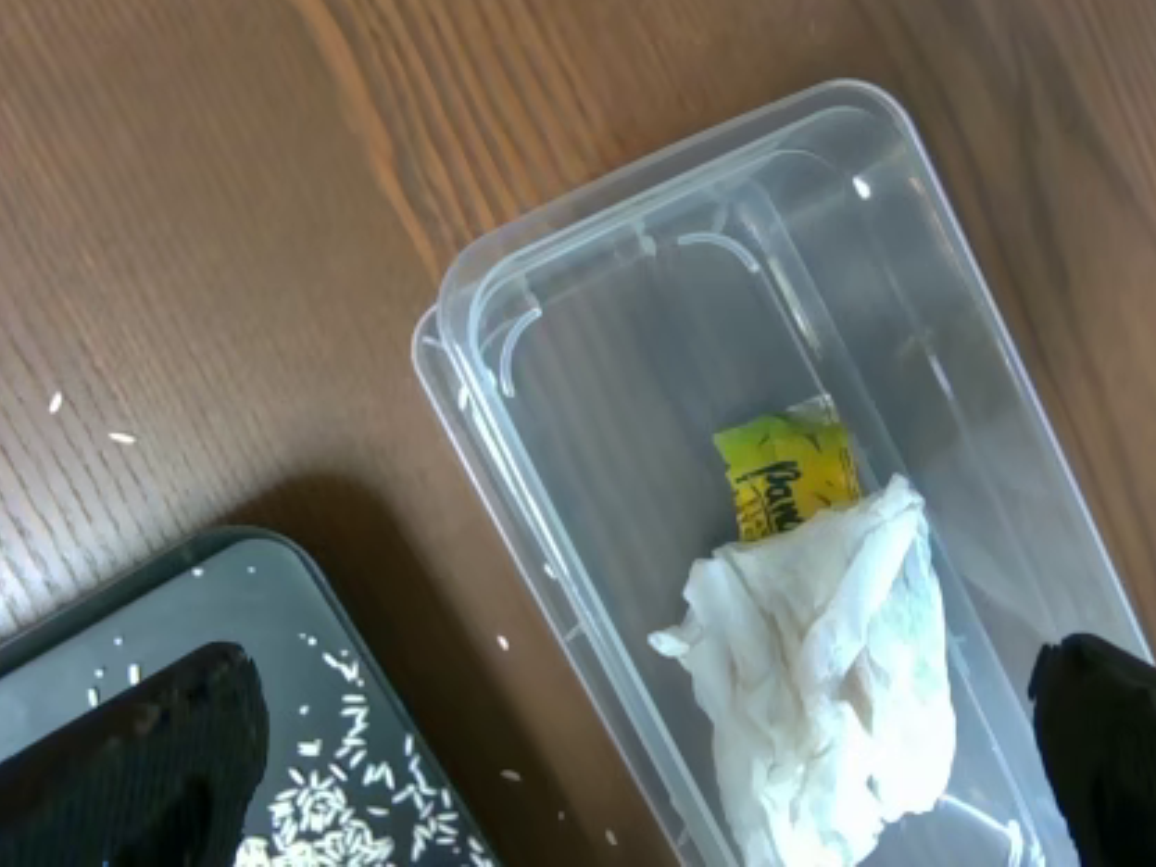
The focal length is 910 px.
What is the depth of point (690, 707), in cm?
32.4
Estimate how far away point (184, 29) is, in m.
0.290
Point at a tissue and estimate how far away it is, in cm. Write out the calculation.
Location: (807, 643)
Endpoints: (714, 735), (944, 643)
Span in pixels = √((944 - 714)² + (735 - 643)²) = 248 px
Physical span ≈ 8.8 cm
Distance = focal length × physical span / span in pixels = 910 × 8.8 / 248 = 32.3 cm
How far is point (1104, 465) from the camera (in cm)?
38.1
